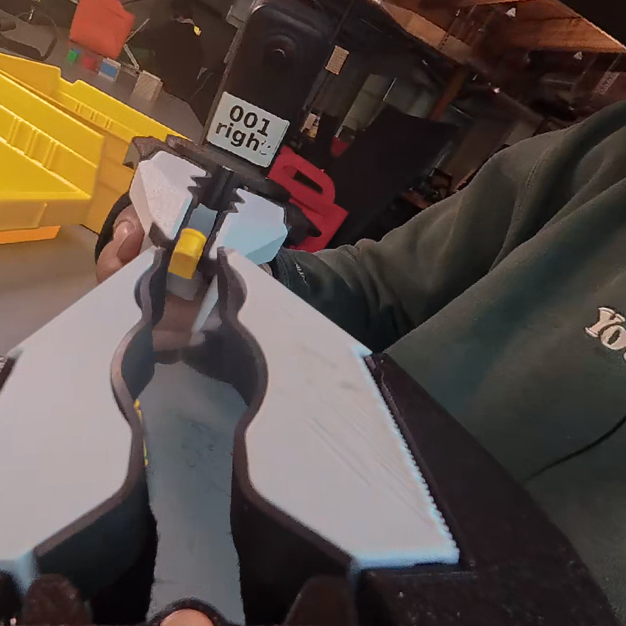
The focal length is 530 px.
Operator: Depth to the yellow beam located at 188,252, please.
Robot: 149 millimeters
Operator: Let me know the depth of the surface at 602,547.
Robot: 241 millimeters
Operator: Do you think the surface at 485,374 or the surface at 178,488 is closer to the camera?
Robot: The surface at 178,488
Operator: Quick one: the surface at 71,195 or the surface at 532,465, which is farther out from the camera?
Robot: The surface at 71,195
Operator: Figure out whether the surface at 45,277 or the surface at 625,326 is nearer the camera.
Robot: The surface at 625,326
